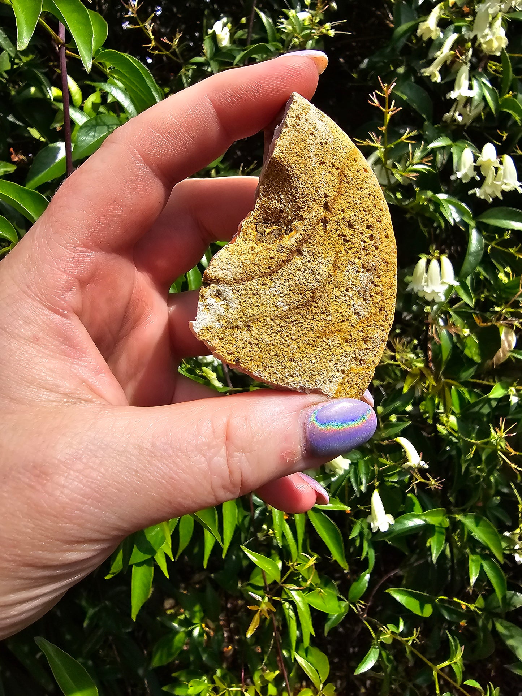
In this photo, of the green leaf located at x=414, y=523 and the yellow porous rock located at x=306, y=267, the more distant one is the green leaf.
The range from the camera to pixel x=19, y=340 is 14.3 cm.
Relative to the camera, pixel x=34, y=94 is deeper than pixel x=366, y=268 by 4.7 cm.
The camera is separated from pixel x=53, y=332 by 14.9 cm.
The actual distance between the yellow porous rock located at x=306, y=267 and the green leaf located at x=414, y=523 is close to 11.5 cm.
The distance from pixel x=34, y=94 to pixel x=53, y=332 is 9.1 cm.
